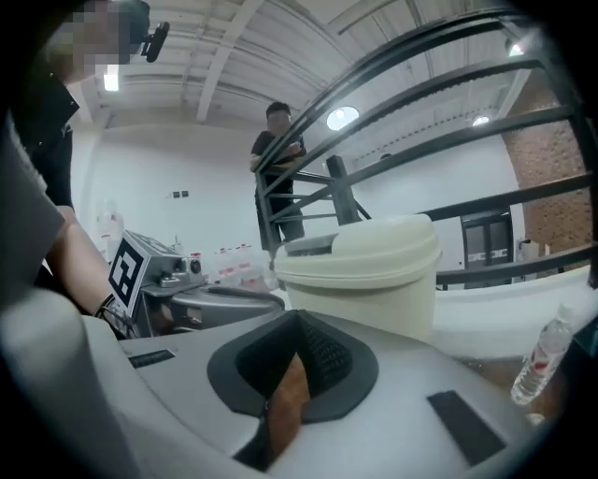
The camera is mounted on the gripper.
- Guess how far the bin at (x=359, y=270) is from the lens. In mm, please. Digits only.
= 122
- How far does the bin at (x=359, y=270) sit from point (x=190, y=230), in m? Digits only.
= 2.349
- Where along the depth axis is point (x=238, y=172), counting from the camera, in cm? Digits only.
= 236.5
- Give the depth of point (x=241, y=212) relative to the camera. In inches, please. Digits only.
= 90.2
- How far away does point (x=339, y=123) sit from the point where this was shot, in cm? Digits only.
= 194.1
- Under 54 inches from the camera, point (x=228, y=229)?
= No.
